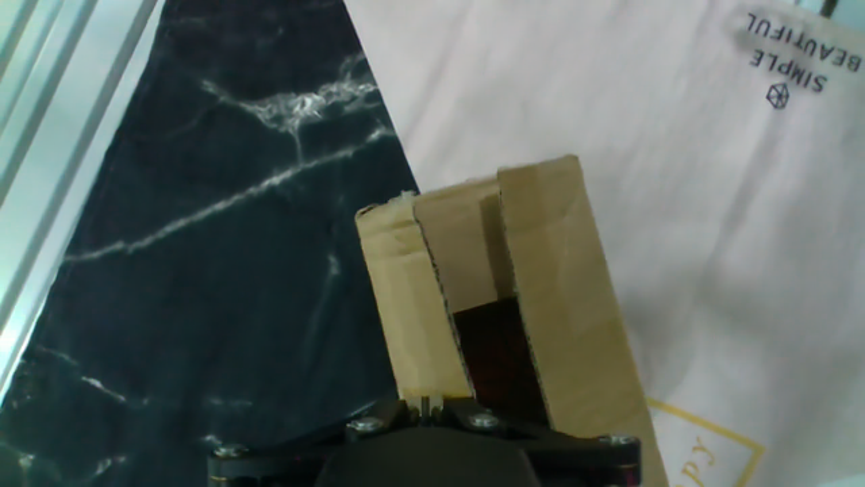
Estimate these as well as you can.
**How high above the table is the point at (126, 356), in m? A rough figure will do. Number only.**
0.00

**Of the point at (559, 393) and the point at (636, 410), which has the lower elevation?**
point at (636, 410)

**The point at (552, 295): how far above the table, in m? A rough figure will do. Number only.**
0.16

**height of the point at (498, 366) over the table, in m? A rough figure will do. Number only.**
0.06

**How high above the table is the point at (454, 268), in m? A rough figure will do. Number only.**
0.14

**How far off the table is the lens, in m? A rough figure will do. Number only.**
0.43

